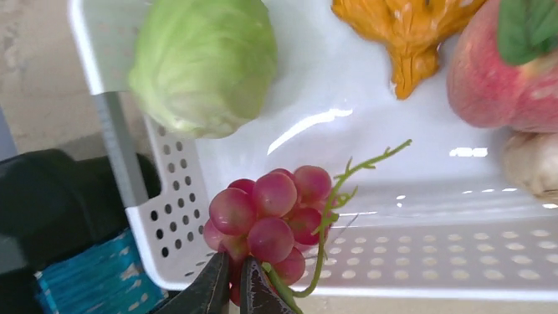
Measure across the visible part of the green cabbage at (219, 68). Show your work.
Actual size ≈ 8.5 cm
Endpoints: (132, 68), (276, 68)
Size in pixels = 276 − 132 = 144 px
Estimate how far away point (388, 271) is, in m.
0.212
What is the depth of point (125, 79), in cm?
24.8
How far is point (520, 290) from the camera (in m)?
0.170
